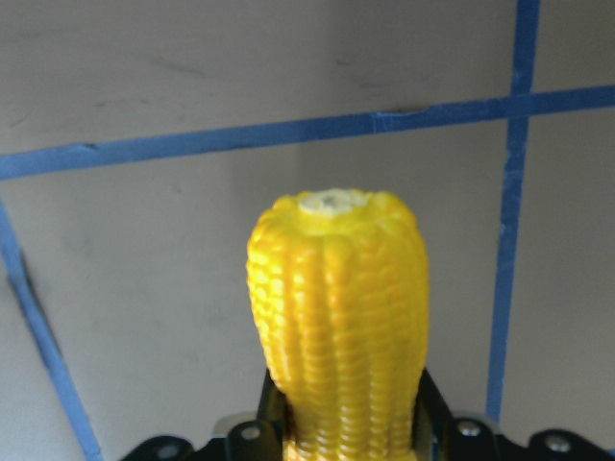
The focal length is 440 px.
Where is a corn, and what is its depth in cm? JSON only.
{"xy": [338, 283], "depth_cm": 11.2}
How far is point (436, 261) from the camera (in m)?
0.224
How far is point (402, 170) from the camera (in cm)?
20.4
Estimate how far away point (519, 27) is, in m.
0.184
